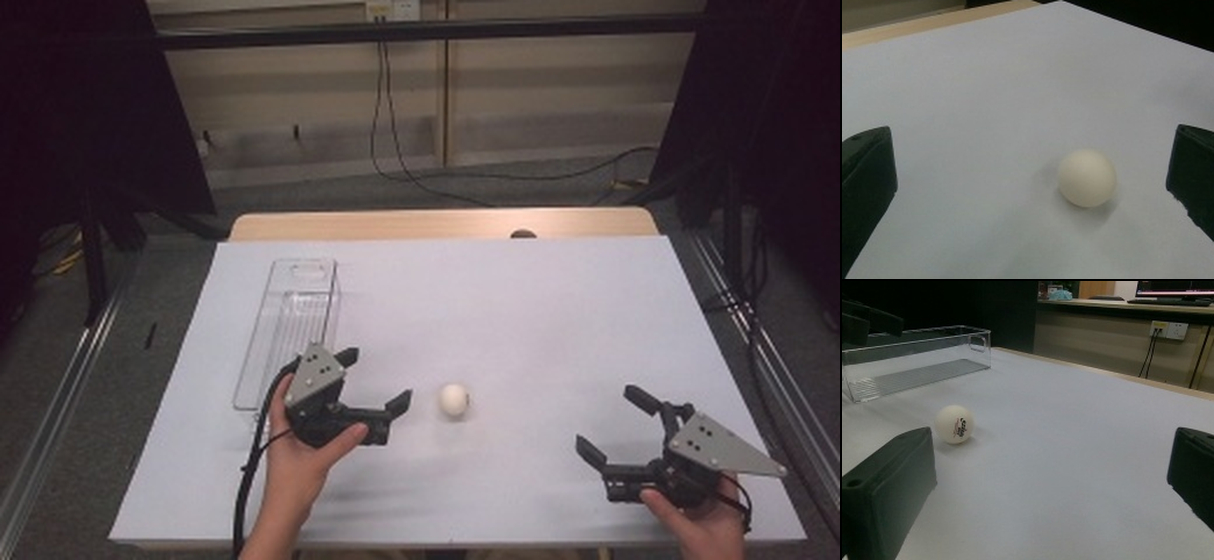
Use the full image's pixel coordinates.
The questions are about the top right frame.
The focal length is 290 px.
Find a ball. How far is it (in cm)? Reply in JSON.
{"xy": [1086, 178], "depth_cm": 18.2}
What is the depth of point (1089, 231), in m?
0.189
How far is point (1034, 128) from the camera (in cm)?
26.6
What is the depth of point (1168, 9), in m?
0.824
